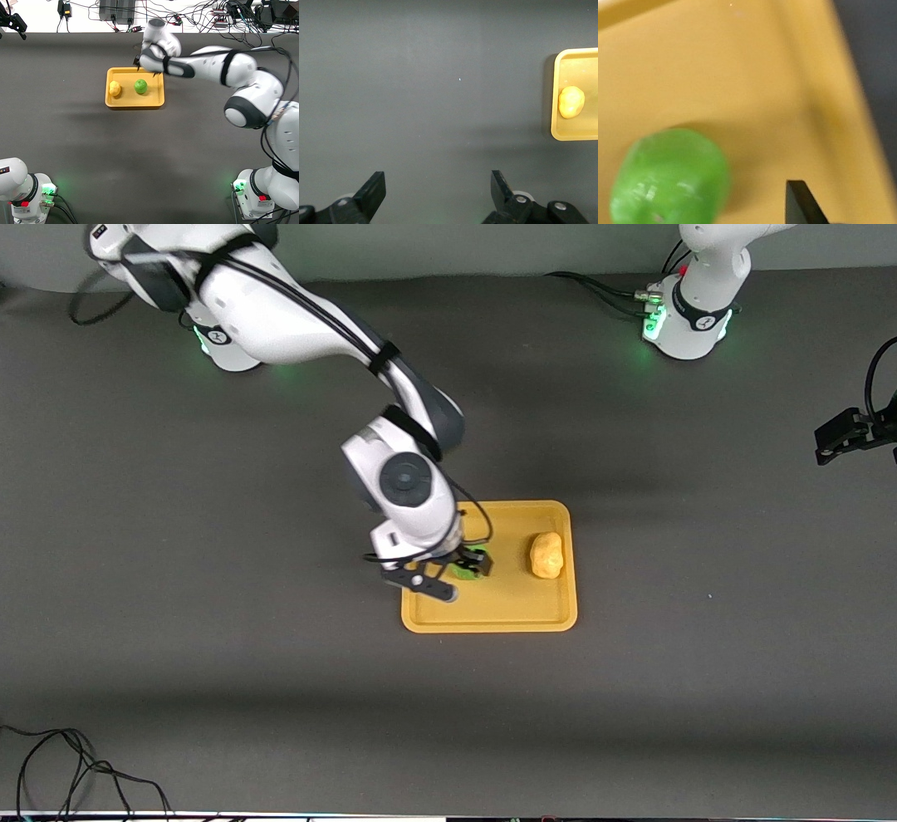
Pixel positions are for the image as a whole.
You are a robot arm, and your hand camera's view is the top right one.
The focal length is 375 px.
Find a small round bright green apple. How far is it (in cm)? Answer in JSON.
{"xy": [670, 191], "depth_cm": 21.3}
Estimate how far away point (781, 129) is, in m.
0.27
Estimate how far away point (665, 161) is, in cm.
22.5
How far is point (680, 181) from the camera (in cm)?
21.7
